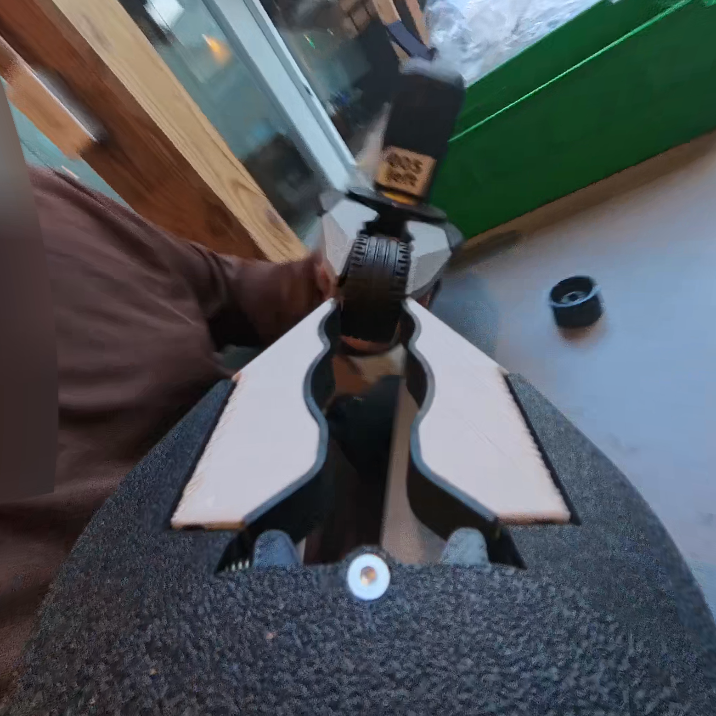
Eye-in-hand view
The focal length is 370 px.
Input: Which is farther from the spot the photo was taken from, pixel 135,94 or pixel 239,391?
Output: pixel 135,94
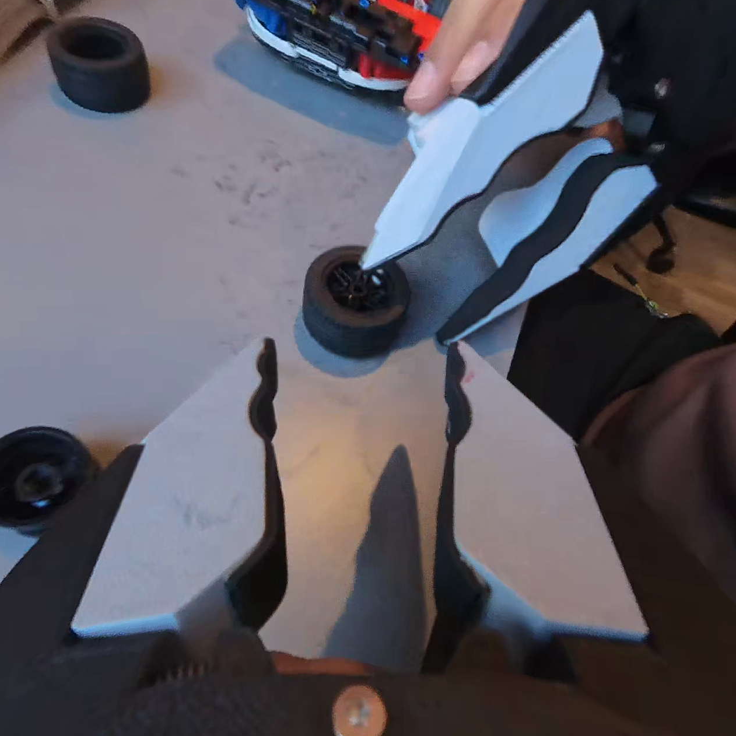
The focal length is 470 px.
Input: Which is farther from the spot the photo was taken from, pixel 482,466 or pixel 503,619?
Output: pixel 482,466
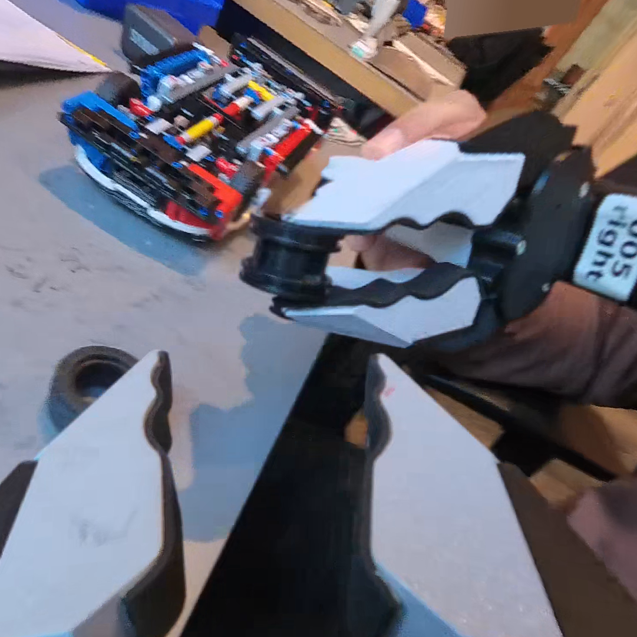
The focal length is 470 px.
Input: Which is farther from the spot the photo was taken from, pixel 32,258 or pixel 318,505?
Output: pixel 318,505
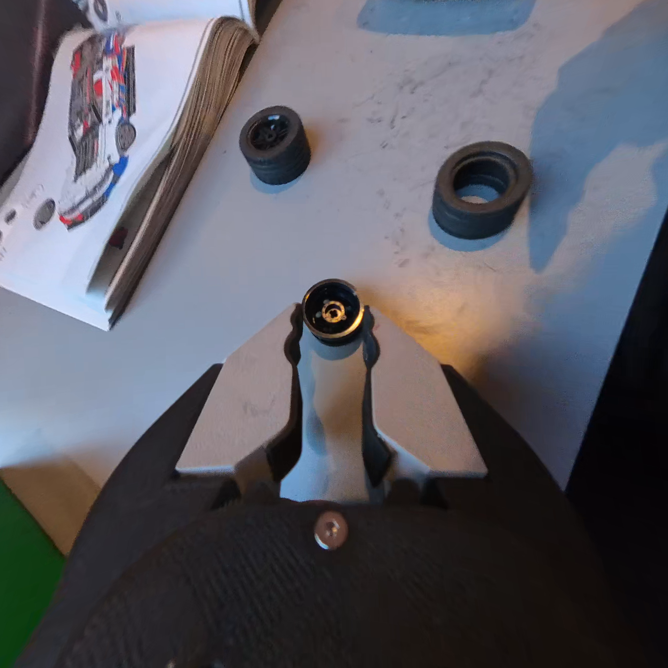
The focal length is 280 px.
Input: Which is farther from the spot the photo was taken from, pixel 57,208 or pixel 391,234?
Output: pixel 57,208
